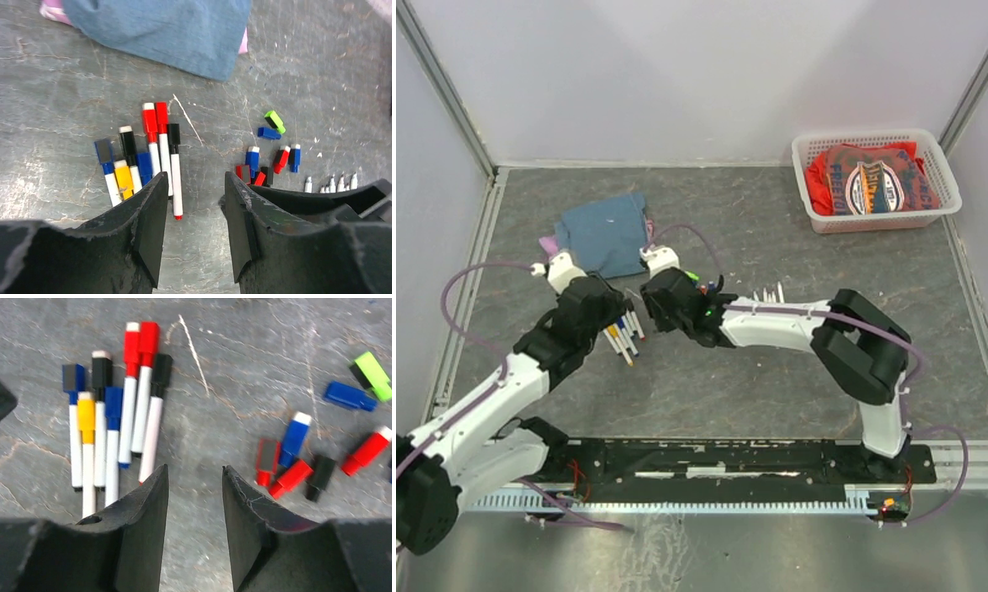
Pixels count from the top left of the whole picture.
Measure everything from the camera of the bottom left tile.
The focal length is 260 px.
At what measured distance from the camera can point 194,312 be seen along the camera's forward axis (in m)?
0.20

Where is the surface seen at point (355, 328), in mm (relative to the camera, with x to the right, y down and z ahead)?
(116, -85, 184)

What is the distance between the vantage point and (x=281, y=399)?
0.630 ft

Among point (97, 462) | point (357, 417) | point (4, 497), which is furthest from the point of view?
point (4, 497)

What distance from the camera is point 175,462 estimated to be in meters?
0.20

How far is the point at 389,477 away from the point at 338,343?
0.10 m

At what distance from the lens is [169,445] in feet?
0.67

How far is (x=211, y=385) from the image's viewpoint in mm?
200

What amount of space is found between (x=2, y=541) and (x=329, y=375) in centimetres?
20.7

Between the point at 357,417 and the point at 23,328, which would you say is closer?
the point at 357,417

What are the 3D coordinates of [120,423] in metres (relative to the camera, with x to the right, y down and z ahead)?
(-0.060, -0.017, 0.205)

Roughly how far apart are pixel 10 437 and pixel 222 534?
0.660ft

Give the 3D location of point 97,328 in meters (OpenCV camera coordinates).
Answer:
(-0.082, -0.097, 0.213)

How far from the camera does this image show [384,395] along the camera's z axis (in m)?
0.17

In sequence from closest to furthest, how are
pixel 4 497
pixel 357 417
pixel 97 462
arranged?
pixel 357 417 < pixel 97 462 < pixel 4 497

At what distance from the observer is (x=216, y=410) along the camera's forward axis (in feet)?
0.65

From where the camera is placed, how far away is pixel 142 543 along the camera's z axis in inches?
2.96

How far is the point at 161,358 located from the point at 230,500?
0.423 feet

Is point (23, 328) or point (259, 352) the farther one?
point (23, 328)

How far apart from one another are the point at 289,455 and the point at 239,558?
0.11m

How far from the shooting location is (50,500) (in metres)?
0.22

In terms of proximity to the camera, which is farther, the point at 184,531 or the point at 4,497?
the point at 4,497

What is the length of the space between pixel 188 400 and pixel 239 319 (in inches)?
2.91
